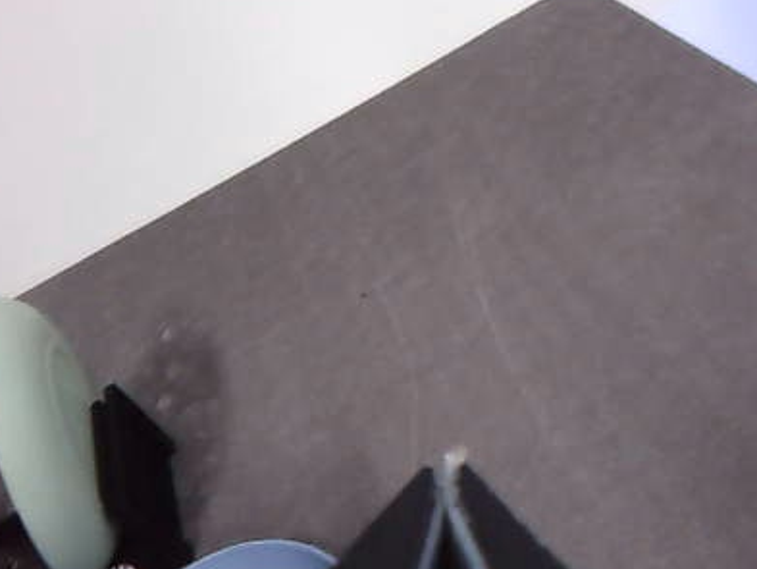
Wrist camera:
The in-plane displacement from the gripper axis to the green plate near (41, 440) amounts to 22.4 cm to the left and 16.4 cm down.
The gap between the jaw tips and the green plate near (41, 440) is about 41.6 cm.
